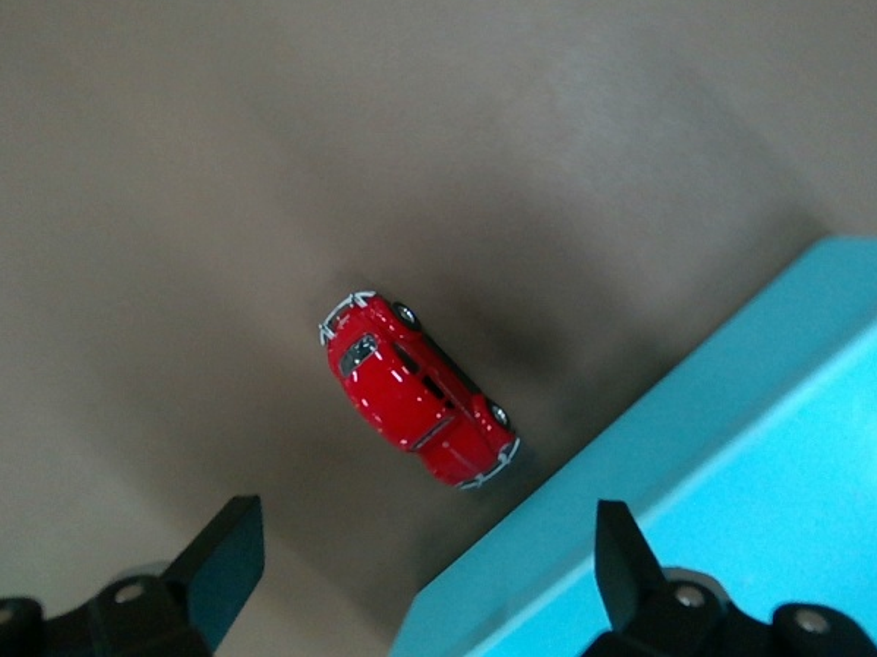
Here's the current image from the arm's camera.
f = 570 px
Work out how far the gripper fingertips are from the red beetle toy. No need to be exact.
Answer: approx. 10 cm
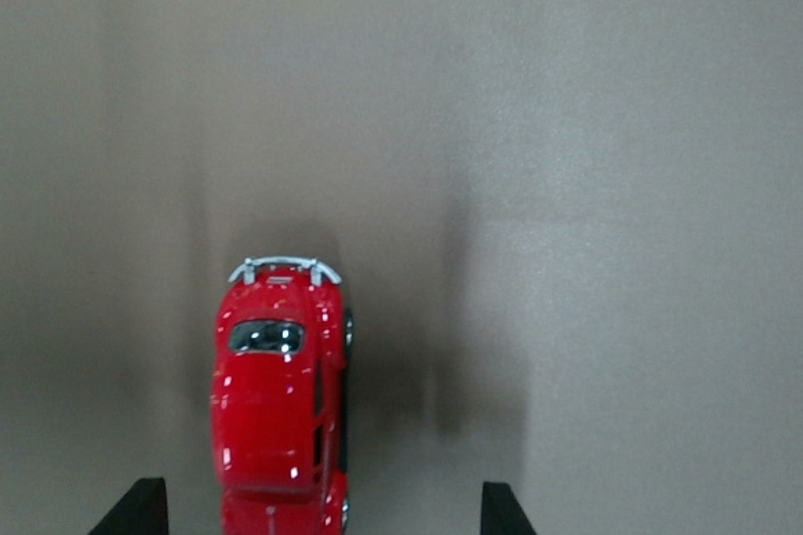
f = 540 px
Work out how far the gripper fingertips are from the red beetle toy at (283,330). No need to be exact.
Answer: approx. 5 cm
